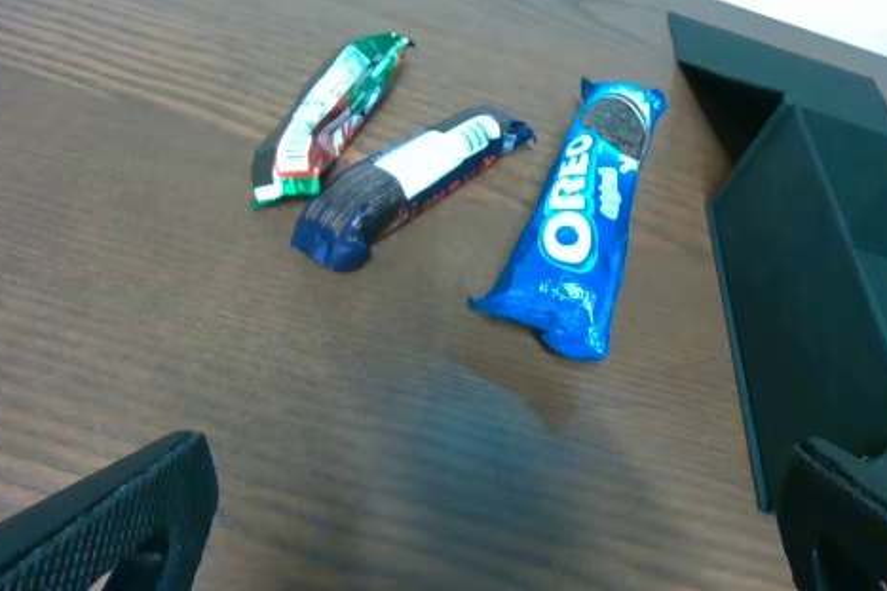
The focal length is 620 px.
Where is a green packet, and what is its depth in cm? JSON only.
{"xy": [304, 145], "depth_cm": 27.0}
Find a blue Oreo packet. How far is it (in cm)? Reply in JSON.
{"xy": [553, 293], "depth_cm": 24.9}
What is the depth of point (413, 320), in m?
0.26
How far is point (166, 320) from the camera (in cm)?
23.0
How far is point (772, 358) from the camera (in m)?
0.27
